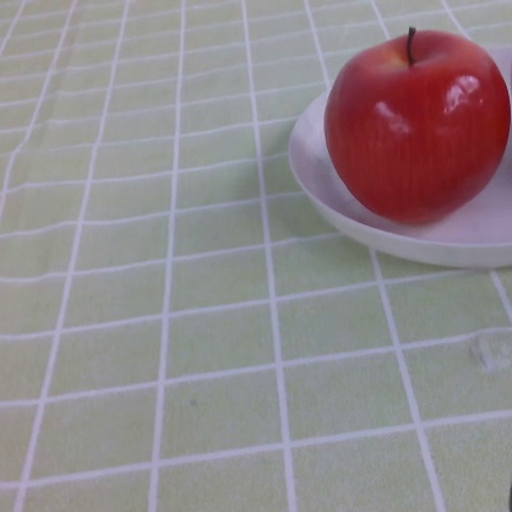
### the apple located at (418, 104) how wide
approx. 8.0 cm

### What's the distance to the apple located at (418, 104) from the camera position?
approx. 29.6 cm

